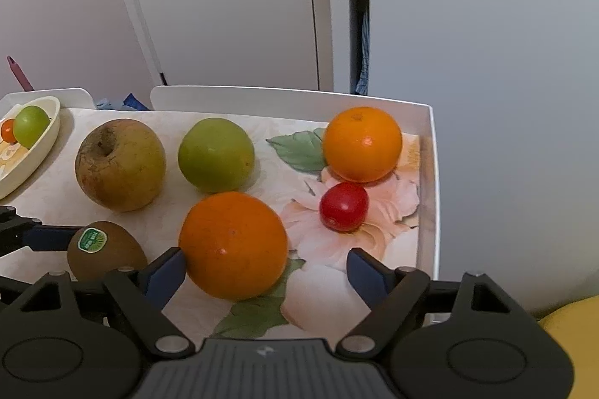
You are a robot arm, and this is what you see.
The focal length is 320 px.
**Question:** What width must the gripper clear to close on the red cherry tomato at (343, 206) in inches? Answer in a sentence.
**Answer:** Width-wise, the red cherry tomato at (343, 206) comes in at 1.2 inches.

**Question:** What's the distance between the red cherry tomato at (343, 206) and the green apple at (32, 120) in inches? Answer in a sentence.
**Answer:** From the red cherry tomato at (343, 206) to the green apple at (32, 120) it is 14.1 inches.

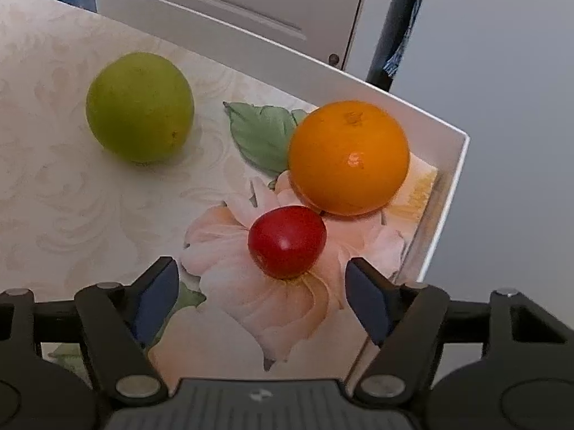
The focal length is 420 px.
**Question:** What width must the gripper clear to close on the small red fruit at (285, 240) in inches? Answer in a sentence.
**Answer:** Width-wise, the small red fruit at (285, 240) comes in at 1.3 inches.

**Question:** What's the distance between the orange at (347, 154) and the small red fruit at (285, 240) in inches? Answer in a sentence.
**Answer:** From the orange at (347, 154) to the small red fruit at (285, 240) it is 1.8 inches.

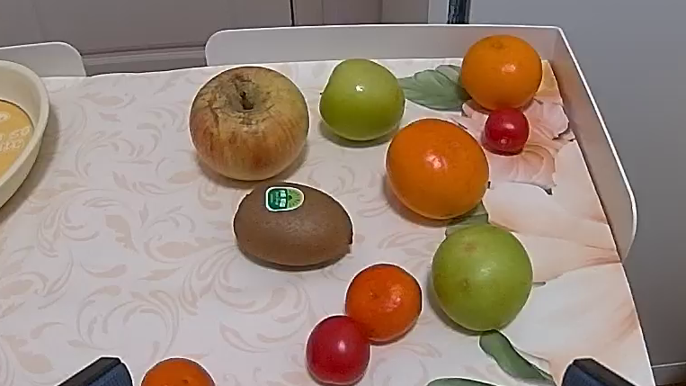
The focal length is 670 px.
**Question:** What's the distance between the small orange fruit at (500, 68) and the small red fruit at (334, 345) in inches? Answer in a sentence.
**Answer:** From the small orange fruit at (500, 68) to the small red fruit at (334, 345) it is 9.3 inches.

